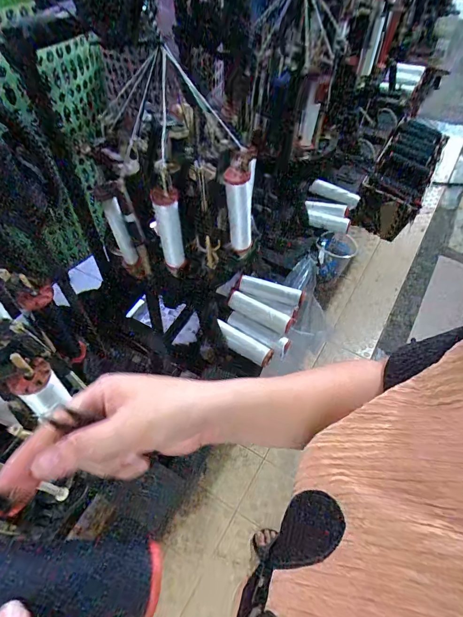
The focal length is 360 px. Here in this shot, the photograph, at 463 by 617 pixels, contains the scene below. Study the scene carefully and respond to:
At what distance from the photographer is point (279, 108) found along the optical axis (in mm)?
749

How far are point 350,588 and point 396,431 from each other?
94mm

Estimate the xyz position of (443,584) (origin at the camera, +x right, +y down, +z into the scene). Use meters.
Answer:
(0.096, 0.125, 0.163)

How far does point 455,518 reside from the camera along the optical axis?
0.179 meters

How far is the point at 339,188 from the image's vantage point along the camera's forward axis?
1.006 m

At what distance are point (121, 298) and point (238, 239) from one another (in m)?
0.256

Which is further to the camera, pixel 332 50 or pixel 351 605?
pixel 332 50

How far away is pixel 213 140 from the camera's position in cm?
56.6

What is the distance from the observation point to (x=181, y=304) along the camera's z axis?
0.709 metres

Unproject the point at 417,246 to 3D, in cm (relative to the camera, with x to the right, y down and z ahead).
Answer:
(84.8, -28.1, 163.7)

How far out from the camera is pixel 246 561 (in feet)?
3.672

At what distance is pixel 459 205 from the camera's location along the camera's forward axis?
1671 millimetres

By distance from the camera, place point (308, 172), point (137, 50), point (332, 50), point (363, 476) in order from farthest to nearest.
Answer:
point (308, 172)
point (332, 50)
point (137, 50)
point (363, 476)

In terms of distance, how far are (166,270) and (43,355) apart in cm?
27.8

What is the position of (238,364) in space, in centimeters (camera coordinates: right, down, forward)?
(1.6, 12.3, 78.8)

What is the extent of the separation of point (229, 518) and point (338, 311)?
0.927m

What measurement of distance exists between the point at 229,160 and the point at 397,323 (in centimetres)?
119.9

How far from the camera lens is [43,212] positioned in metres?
0.572

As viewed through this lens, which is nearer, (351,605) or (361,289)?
(351,605)

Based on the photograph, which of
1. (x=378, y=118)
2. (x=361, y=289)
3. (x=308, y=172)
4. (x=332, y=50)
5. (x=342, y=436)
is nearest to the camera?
(x=342, y=436)

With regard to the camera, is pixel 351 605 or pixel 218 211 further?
pixel 218 211

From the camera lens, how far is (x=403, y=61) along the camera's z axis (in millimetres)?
1021

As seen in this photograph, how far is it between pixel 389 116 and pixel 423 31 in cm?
23.1
